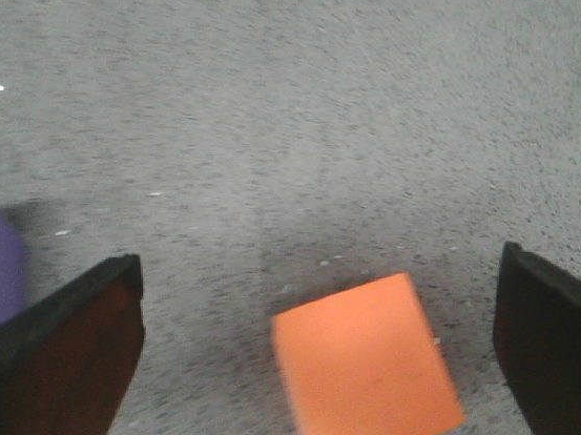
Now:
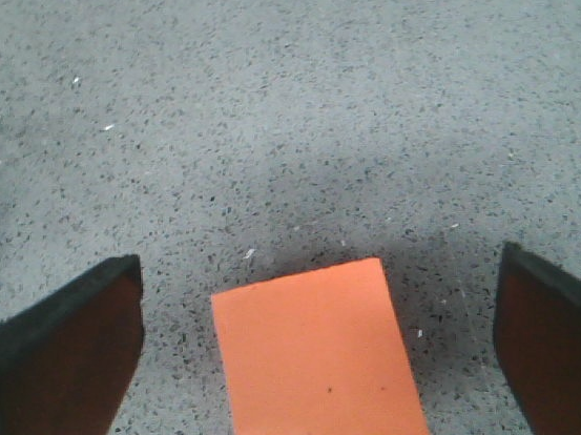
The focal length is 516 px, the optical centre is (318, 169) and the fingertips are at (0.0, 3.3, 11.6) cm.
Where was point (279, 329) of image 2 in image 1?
[333, 335]
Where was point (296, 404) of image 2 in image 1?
[353, 394]
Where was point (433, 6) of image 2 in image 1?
[415, 73]
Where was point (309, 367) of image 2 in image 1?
[360, 364]
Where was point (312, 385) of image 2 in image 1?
[363, 377]
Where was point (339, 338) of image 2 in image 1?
[382, 338]
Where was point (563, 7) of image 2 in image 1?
[519, 65]
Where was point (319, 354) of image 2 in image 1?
[367, 352]
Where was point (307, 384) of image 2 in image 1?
[358, 377]
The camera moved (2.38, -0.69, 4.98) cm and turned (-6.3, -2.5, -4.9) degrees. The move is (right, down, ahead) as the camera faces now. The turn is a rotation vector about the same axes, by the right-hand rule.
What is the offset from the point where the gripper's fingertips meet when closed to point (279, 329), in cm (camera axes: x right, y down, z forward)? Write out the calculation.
Match in image 1: (333, 335)
Lens distortion: small
Without the rotation = (333, 335) rotated by (6.3, 2.5, 4.9) degrees = (343, 276)
Disparity in x = 343 − 279 = 64 px
Pixels from centre = 343 − 318 = 25 px
Depth = (focal length × move right − pixels from centre × move ahead) ÷ disparity = (516 × 2.38 − 25 × 4.98) ÷ 64 = (1228.08 − 124.5) ÷ 64 = 1103.58 ÷ 64 = 17.2 cm
Right of the camera = (x − centre x) × depth ÷ focal length = (279 − 318) × 17.2 ÷ 516 = -1.3 cm
Down from the camera = (y − centre y) × depth ÷ focal length = (329 − 169) × 17.2 ÷ 516 = 5.3 cm
From the fingertips = (right, down, depth) − fingertips = (-1.3, 5.3, 17.2) − (0.0, 3.3, 11.6) = (-1.3, 2.0, 5.6) cm
Is that point where the fingertips would close? no
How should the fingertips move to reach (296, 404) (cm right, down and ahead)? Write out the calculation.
Match in image 1: (353, 394)
Lens distortion: small
Without the rotation = (353, 394) rotated by (6.3, 2.5, 4.9) degrees = (358, 333)
Disparity in y = 333 − 404 = -71 px
Pixels from centre = 333 − 169 = 164 px
Depth = (focal length × move down − pixels from centre × move ahead) ÷ disparity = (516 × (-0.69) − 164 × 4.98) ÷ (-71) = (-356.04 − 816.72) ÷ (-71) = -1172.76 ÷ (-71) = 16.5 cm
Right of the camera = (x − centre x) × depth ÷ focal length = (296 − 318) × 16.5 ÷ 516 = -0.7 cm
Down from the camera = (y − centre y) × depth ÷ focal length = (404 − 169) × 16.5 ÷ 516 = 7.5 cm
From the fingertips = (right, down, depth) − fingertips = (-0.7, 7.5, 16.5) − (0.0, 3.3, 11.6) = (-0.7, 4.2, 4.9) cm
Is that point where the fingertips would close? no
